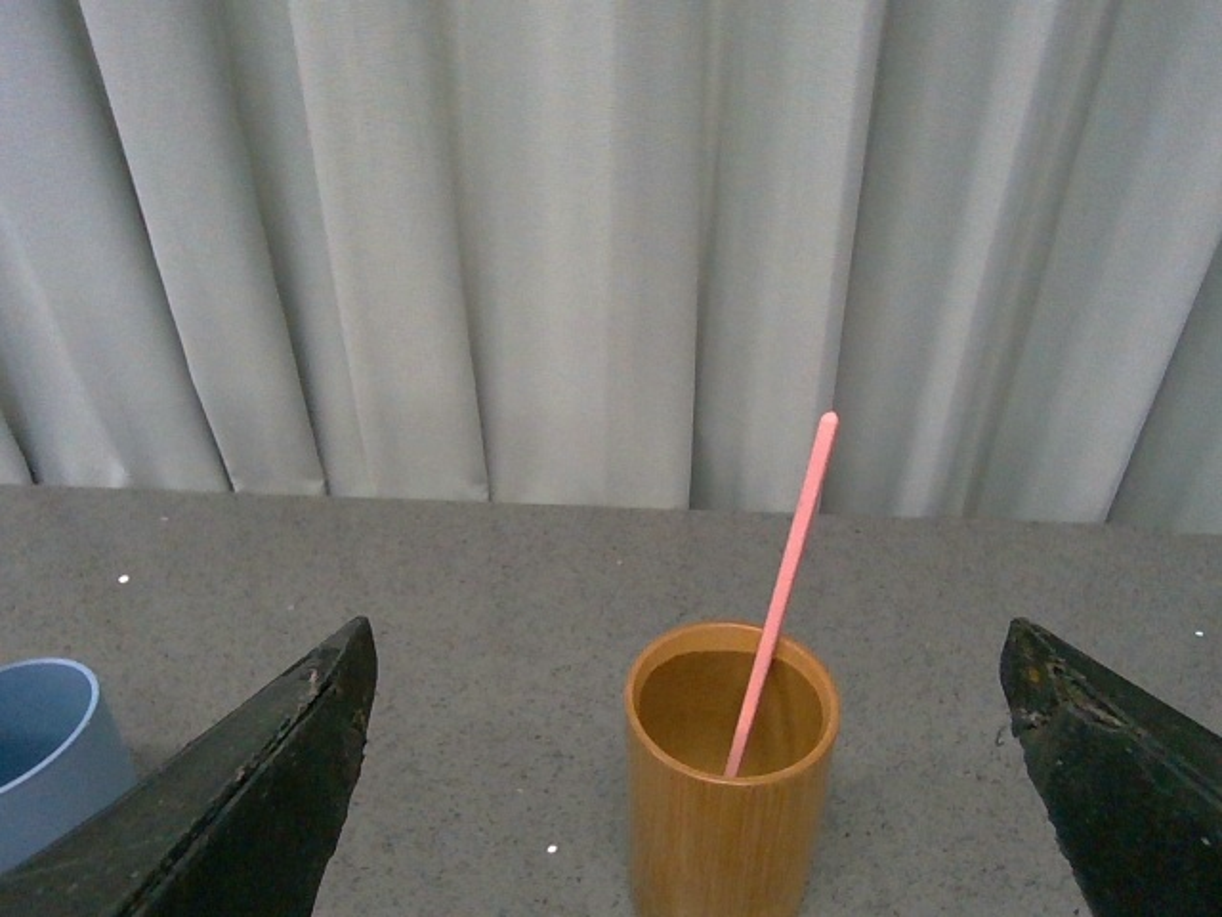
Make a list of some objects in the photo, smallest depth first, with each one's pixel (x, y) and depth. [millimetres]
orange cup: [705, 843]; 283 mm
pink stick: [823, 442]; 305 mm
blue cup: [63, 759]; 305 mm
gray curtain: [543, 251]; 549 mm

